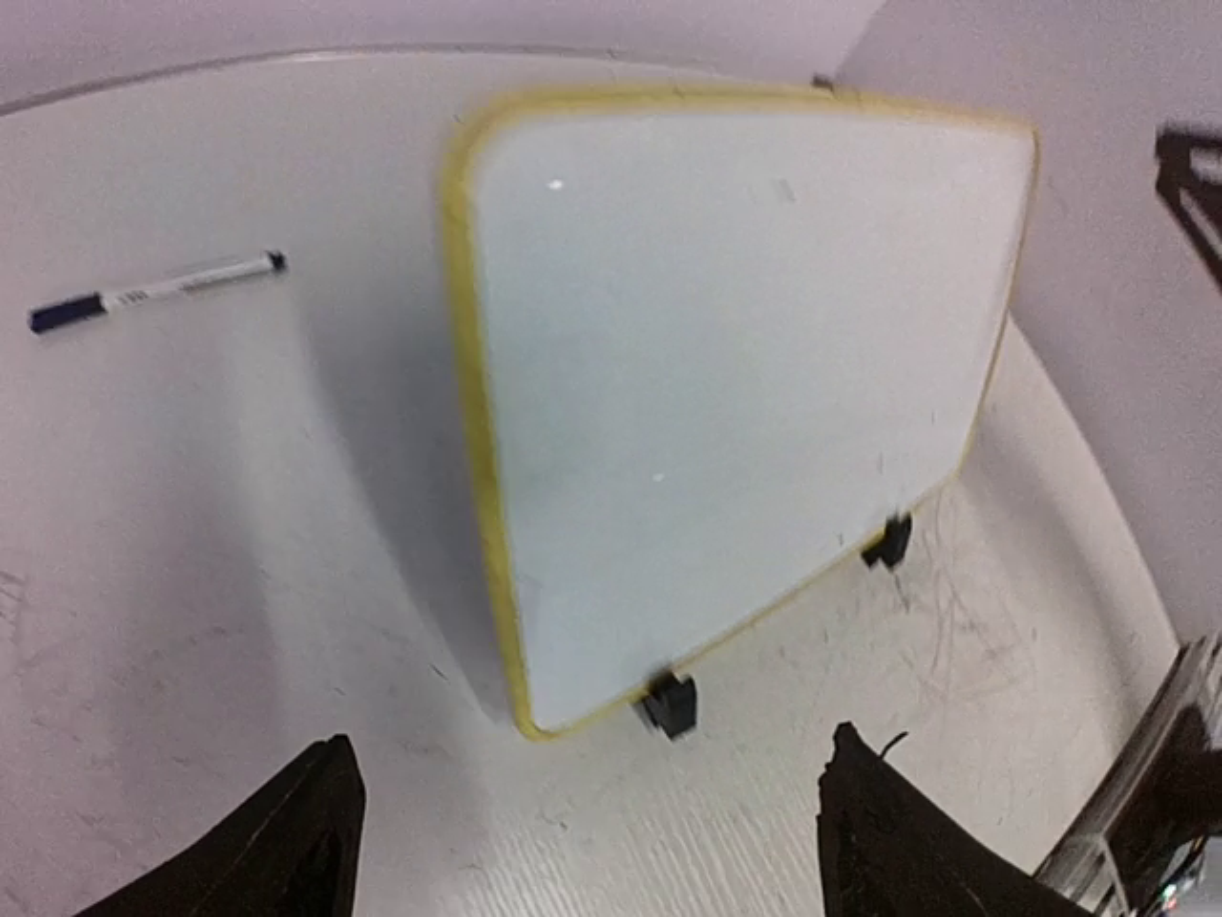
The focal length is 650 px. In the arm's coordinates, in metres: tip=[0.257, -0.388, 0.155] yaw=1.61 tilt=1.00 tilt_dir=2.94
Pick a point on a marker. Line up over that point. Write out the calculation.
Marker: at (96, 304)
Going straight down, the gripper lands at: (452, 773)
Error right in the image ≈ -0.212 m
Error up in the image ≈ 0.191 m
Image right, in the arm's axes = (cos(yaw), sin(yaw)) = (cos(1.61), sin(1.61)) = (-0.039, 0.999)
Image up, in the arm's axes = (-sin(yaw), cos(yaw)) = (-0.999, -0.039)
Move = error right × image right + error up × image up = -0.212 × (-0.039, 0.999) + 0.191 × (-0.999, -0.039) = (-0.183, -0.219) m
Goal = tip + move = (0.257, -0.388) + (-0.183, -0.219) = (0.074, -0.607) m
Distance to move = √((-0.183)² + (-0.219)²) = 0.285 m
Lined up already (within 0.02 m)? 0.285 ≥ 0.02, so no
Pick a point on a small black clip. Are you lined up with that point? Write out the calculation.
Small black clip: at (669, 705)
Going straight down, the gripper lands at: (452, 773)
Error right in the image ≈ 0.079 m
Error up in the image ≈ 0.028 m
Image right, in the arm's axes = (cos(yaw), sin(yaw)) = (cos(1.61), sin(1.61)) = (-0.039, 0.999)
Image up, in the arm's axes = (-sin(yaw), cos(yaw)) = (-0.999, -0.039)
Move = error right × image right + error up × image up = 0.079 × (-0.039, 0.999) + 0.028 × (-0.999, -0.039) = (-0.031, 0.078) m
Goal = tip + move = (0.257, -0.388) + (-0.031, 0.078) = (0.226, -0.310) m
Distance to move = √((-0.031)² + 0.078²) = 0.084 m
Lined up (within 0.02 m)? 0.084 ≥ 0.02, so no
